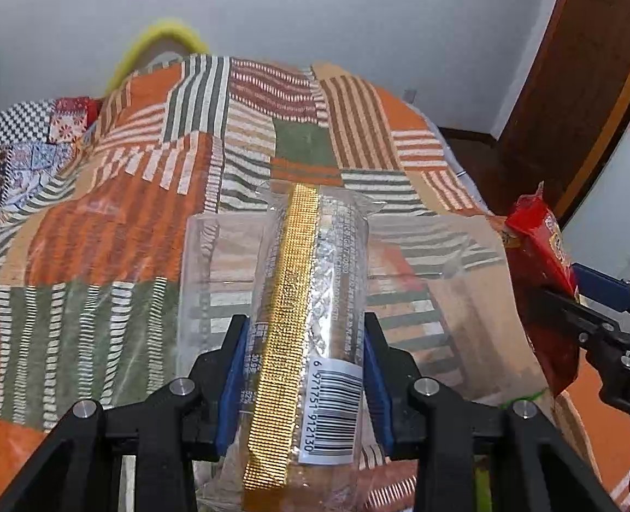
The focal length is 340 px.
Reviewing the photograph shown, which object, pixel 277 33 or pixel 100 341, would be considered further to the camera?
pixel 277 33

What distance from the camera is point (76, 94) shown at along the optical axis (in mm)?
1066

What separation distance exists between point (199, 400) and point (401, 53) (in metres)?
1.820

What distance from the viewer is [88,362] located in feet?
0.649

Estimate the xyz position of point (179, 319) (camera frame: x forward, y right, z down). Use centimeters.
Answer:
(17.3, -7.4, 3.6)

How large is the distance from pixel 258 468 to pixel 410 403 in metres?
0.046

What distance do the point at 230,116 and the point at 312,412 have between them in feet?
1.572

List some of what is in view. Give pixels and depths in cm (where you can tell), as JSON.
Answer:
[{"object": "clear plastic box", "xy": [442, 278]}, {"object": "brown wooden door", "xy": [595, 48]}, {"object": "red bag", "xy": [540, 267], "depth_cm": 13.4}]

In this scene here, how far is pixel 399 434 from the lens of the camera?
0.067 metres

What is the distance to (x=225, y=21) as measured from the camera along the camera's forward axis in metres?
1.103

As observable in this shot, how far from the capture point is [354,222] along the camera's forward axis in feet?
0.408

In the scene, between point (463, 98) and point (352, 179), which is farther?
point (463, 98)

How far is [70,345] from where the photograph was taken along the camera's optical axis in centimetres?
20.0

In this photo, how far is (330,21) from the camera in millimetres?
1241

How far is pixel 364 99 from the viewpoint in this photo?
2.078ft

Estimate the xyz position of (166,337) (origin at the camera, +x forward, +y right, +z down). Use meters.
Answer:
(0.223, -0.107, 0.060)

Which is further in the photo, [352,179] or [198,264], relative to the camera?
[352,179]

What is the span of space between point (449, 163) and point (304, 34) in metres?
1.067
